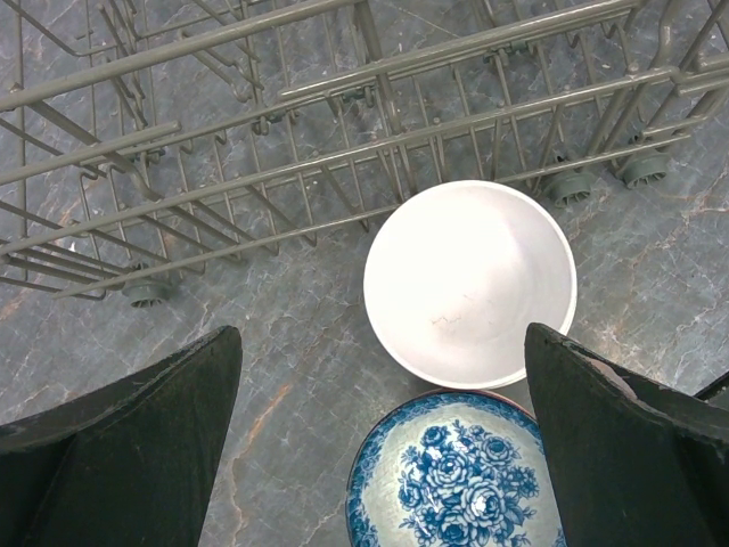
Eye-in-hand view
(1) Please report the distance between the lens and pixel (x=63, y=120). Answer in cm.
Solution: 18.6 centimeters.
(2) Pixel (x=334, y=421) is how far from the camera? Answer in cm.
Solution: 36.5 centimeters.
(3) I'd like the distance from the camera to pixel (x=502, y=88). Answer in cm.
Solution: 35.9 centimeters.
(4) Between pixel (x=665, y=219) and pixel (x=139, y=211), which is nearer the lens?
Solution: Pixel (x=139, y=211).
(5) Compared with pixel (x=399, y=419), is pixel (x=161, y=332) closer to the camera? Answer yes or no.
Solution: No.
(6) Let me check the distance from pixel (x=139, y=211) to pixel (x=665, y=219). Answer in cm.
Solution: 33.8 centimeters.
